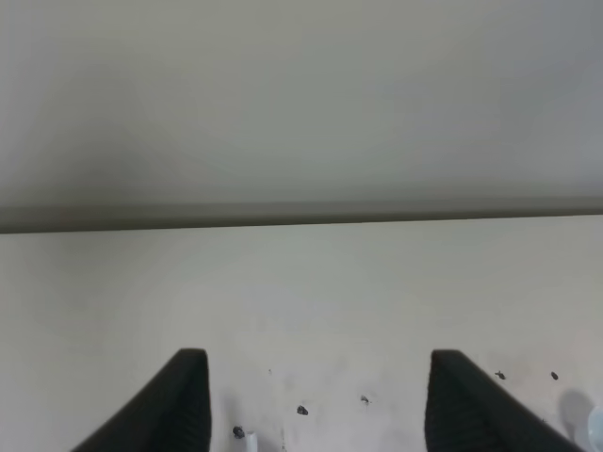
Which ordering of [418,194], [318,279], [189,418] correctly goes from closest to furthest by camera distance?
[189,418]
[318,279]
[418,194]

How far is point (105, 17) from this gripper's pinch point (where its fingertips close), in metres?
0.366

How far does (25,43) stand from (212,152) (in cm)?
19.8

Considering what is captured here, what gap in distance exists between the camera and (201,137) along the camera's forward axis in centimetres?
54.7

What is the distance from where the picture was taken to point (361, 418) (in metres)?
0.561

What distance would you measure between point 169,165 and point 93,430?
0.835 feet

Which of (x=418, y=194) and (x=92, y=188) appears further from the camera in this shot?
(x=418, y=194)

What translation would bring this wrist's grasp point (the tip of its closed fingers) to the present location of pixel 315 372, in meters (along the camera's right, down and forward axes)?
(0.005, 0.111, 0.441)

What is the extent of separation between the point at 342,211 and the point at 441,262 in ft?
0.465

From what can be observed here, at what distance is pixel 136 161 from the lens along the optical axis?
561 mm

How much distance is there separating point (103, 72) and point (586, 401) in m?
0.615

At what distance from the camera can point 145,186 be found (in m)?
0.602

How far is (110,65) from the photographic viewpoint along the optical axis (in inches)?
17.58

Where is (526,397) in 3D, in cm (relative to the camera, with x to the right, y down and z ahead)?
(24.2, 18.5, 63.6)

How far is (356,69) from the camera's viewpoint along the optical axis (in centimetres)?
50.3

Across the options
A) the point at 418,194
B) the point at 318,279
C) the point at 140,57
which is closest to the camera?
the point at 140,57

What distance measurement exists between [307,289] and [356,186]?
156 millimetres

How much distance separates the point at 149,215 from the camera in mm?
654

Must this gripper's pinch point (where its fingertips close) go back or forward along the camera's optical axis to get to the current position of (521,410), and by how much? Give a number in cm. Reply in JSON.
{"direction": "back", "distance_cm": 2.9}

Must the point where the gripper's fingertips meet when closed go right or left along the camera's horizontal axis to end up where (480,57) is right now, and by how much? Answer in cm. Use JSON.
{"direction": "right", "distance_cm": 15.5}

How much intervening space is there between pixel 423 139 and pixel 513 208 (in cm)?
27.7

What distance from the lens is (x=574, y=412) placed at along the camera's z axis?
2.132 ft

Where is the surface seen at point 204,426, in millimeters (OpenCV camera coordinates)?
(-20, 40, 116)

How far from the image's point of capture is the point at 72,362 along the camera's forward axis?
49.4cm

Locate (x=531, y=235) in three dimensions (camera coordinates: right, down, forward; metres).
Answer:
(0.292, 0.008, 0.747)

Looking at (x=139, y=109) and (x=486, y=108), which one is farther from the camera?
(x=486, y=108)

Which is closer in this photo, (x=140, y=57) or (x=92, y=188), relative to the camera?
(x=140, y=57)
